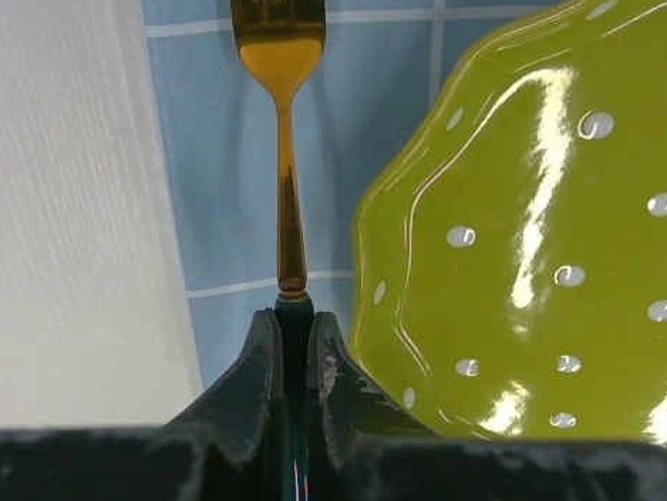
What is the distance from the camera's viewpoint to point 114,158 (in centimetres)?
17.8

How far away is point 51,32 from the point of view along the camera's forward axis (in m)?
0.161

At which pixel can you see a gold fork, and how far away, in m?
(282, 47), 0.136 m

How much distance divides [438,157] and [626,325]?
8.6 cm

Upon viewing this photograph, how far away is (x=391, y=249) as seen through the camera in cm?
16.9

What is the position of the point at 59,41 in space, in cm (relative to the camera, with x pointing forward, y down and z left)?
(16.2, -6.3, 8.3)

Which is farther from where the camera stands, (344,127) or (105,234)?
(105,234)

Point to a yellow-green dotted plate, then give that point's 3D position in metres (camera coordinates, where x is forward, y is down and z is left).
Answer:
[583, 238], at (0.169, -0.004, -0.075)

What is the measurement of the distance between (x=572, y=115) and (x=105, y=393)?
0.200 metres

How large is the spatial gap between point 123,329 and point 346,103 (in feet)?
0.399

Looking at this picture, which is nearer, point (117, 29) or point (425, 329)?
point (117, 29)

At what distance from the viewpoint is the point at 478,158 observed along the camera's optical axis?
0.159 metres

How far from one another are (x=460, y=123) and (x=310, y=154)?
0.047 m

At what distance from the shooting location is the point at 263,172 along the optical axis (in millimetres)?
175

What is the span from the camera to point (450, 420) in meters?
0.204

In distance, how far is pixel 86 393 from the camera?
0.227m

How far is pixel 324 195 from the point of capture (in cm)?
17.8

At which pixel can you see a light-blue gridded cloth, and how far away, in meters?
(215, 125), 0.169 meters

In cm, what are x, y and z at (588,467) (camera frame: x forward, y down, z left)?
(3.3, 1.3, -1.5)

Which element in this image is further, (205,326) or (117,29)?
(205,326)
